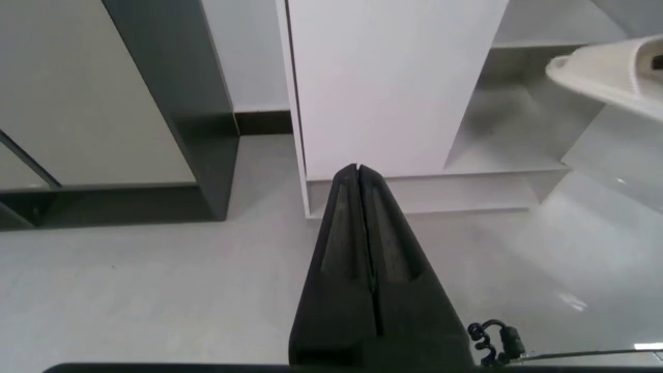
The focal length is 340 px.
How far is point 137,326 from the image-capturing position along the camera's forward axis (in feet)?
1.619

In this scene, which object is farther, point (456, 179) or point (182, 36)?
point (456, 179)

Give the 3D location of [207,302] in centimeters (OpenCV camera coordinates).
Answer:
(-18.8, 16.9, 51.3)

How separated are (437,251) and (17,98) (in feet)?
1.929

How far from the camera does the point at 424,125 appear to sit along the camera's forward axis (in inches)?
16.70

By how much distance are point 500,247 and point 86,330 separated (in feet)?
2.146

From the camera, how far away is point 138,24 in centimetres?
33.2

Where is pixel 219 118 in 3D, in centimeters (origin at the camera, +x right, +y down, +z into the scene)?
(-19.1, -12.2, 57.4)

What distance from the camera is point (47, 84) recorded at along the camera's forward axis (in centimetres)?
35.2

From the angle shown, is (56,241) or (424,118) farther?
(56,241)

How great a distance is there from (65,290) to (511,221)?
0.738m

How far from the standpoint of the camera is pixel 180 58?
43.1 centimetres

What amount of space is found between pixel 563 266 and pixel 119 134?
2.211 feet

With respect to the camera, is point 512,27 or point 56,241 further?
point 56,241

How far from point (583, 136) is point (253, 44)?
51.7cm

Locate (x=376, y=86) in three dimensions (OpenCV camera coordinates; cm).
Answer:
(4.9, -11.4, 37.2)

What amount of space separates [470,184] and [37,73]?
614 millimetres

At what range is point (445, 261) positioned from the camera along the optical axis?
54.9cm

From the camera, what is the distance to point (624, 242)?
1.849ft

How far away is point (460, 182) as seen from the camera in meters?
0.603

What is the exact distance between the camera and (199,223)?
1.921 feet
